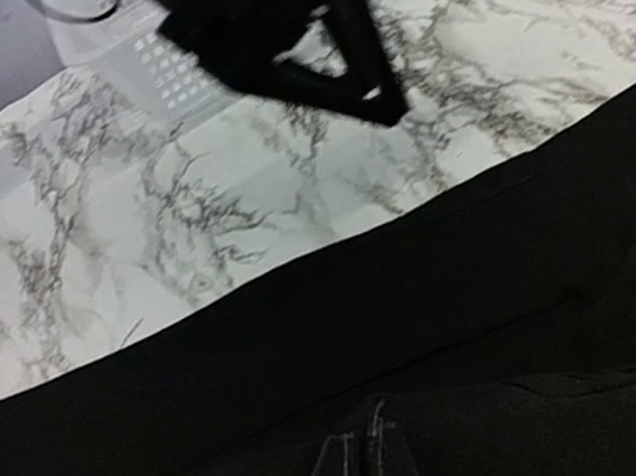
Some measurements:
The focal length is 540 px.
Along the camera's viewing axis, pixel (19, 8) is 22.1 inches out.
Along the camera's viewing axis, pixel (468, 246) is 11.1 inches out.
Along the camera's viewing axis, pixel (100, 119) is 18.9 inches out.
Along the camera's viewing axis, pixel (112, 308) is 13.2 inches out.
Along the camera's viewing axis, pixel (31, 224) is 16.3 inches out.
